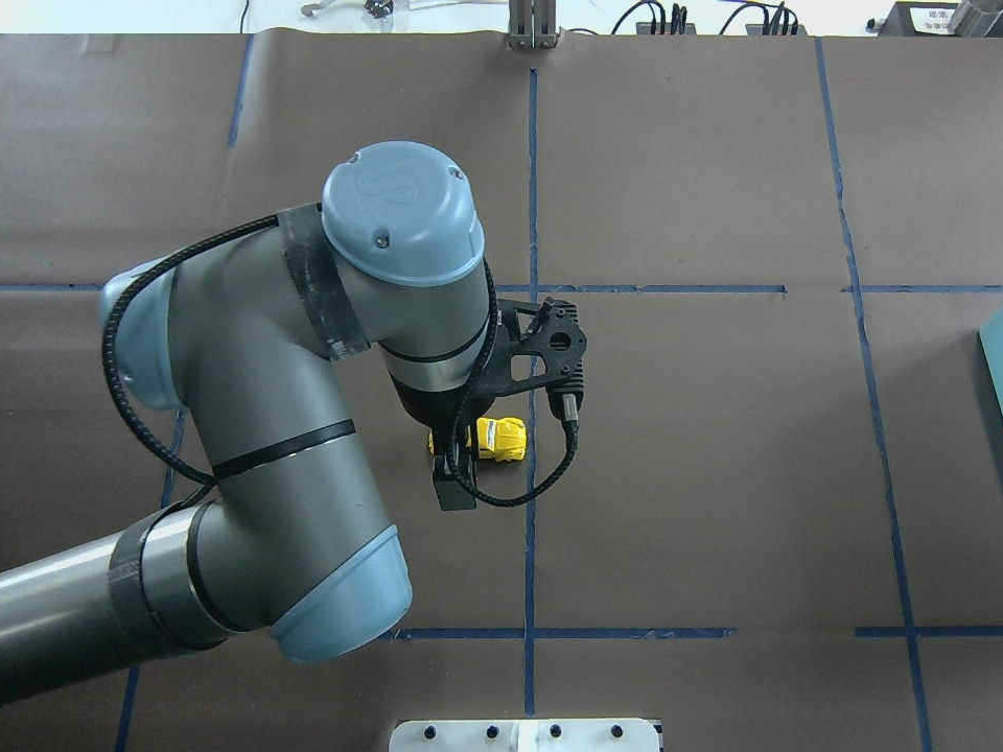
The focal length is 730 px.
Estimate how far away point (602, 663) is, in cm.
74.6
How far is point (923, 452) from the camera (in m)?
0.827
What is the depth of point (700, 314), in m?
0.890
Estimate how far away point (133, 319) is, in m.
0.350
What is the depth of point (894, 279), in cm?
90.5
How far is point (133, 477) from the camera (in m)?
0.814
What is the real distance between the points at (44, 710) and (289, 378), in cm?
60.9
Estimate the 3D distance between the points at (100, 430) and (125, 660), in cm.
52.4
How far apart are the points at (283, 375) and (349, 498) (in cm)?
7.0
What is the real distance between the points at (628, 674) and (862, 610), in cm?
25.6
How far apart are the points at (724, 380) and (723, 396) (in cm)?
1.9
